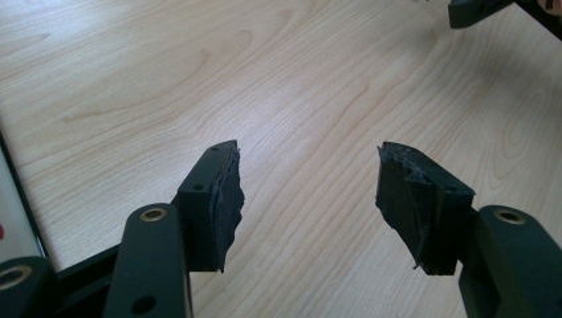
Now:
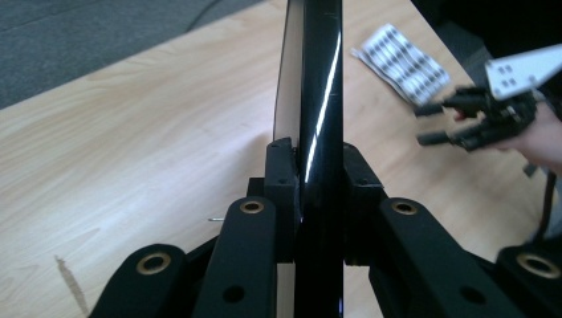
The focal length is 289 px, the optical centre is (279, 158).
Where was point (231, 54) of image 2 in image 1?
out of view
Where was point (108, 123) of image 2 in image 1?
out of view
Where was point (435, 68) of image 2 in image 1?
out of view
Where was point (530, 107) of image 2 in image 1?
out of view
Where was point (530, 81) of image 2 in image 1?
out of view
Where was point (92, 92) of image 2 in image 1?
out of view
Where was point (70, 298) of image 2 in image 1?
out of view
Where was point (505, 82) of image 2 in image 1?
out of view
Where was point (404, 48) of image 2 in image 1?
out of view
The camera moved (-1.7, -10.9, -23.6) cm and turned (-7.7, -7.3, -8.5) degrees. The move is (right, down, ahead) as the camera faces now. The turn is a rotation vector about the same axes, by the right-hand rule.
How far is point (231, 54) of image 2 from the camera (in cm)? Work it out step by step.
In image 1: out of view, so can't triangulate
Depth by eye ≈ 45.6 cm
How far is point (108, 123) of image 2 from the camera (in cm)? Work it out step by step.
In image 1: out of view, so can't triangulate
Depth by eye ≈ 38.7 cm
